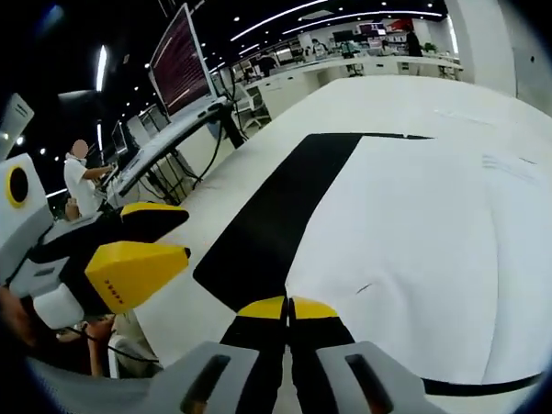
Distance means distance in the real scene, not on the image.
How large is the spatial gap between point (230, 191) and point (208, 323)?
8.29 inches

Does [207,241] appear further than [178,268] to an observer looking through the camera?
Yes

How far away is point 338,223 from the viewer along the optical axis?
0.177m

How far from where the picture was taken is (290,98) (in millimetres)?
2303

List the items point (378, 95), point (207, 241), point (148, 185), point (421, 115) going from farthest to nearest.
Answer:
point (148, 185), point (378, 95), point (421, 115), point (207, 241)

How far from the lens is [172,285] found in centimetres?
20.9

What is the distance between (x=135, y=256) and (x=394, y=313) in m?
0.150

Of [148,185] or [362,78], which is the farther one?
[148,185]

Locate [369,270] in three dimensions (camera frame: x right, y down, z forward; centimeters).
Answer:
(7.1, 4.8, 13.0)

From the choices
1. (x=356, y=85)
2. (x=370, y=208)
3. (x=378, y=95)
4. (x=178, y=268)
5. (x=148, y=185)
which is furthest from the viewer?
(x=148, y=185)

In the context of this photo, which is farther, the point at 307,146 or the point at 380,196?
the point at 307,146

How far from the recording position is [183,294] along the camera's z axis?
0.191 meters

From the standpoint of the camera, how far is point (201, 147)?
1.814 meters

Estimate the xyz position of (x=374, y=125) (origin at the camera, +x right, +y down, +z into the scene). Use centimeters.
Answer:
(17.9, -15.4, 30.3)

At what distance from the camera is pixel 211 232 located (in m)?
0.251

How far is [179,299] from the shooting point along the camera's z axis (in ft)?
0.614

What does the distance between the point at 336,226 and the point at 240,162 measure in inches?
10.81

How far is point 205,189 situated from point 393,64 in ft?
7.369

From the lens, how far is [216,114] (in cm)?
32.4

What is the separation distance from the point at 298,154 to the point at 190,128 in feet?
0.646

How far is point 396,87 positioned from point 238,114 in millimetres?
2862

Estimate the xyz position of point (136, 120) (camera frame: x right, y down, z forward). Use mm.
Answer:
(-4268, -2664, 4343)

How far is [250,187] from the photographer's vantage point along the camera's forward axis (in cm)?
29.6
